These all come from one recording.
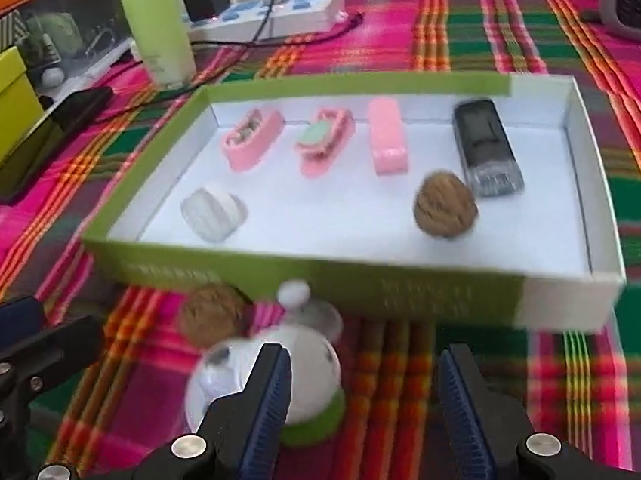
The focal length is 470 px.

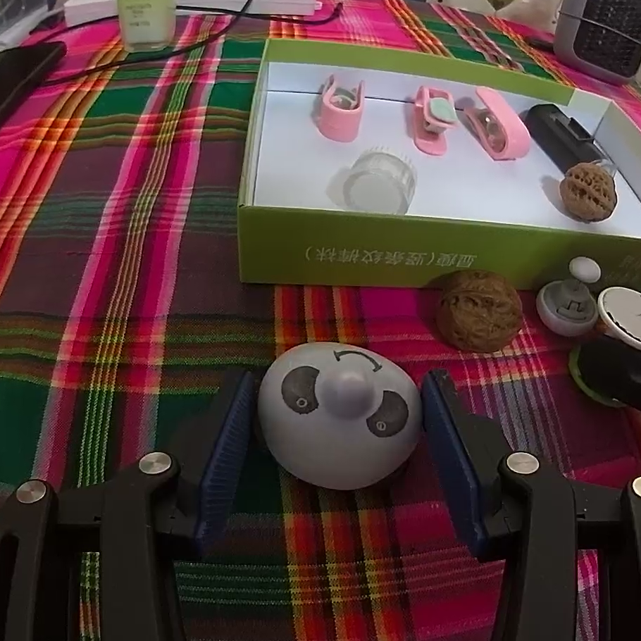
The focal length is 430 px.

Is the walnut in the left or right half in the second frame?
right
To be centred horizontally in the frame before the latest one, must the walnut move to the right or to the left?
left
